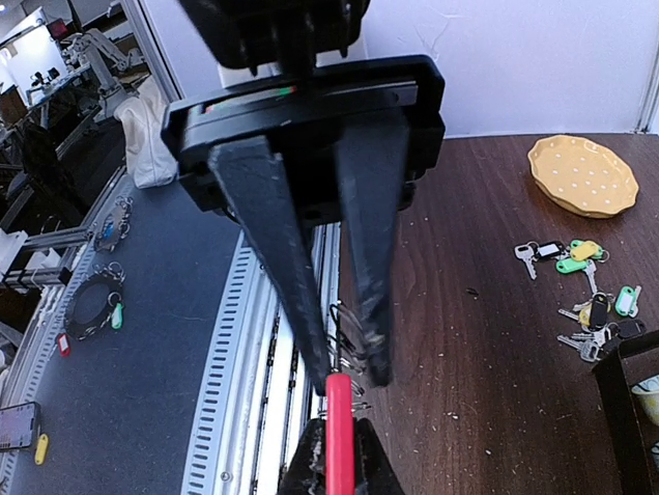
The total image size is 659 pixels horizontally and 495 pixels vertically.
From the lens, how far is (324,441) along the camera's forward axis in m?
0.080

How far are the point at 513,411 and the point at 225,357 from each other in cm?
32.8

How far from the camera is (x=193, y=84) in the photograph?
1.991ft

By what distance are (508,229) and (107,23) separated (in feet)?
17.992

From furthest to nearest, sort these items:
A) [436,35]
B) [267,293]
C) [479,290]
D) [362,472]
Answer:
[436,35], [267,293], [479,290], [362,472]

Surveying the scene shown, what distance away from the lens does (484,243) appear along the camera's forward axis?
1.417 feet

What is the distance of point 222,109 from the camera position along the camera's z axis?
108 mm

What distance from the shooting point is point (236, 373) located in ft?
1.254

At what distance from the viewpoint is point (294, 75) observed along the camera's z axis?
0.110m

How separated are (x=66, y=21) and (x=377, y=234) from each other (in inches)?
204.98

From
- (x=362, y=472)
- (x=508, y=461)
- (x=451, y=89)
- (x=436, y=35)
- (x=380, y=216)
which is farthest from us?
(x=451, y=89)

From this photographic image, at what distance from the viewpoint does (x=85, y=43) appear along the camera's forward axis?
861mm

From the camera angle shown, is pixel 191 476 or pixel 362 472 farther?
pixel 191 476

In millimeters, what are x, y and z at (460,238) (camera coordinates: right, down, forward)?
(174, -12, 446)

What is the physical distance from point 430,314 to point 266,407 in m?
0.211

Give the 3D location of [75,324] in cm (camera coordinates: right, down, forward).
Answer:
(-42.6, 12.9, 47.4)

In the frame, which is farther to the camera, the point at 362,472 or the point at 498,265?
the point at 498,265

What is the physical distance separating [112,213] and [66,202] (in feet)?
5.798

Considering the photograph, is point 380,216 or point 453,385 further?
point 453,385

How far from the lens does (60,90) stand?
2.628 m

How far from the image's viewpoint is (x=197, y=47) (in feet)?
1.795

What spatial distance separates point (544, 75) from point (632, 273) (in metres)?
0.415

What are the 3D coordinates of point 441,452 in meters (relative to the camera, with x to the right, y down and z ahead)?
(0.107, 0.196, 0.285)
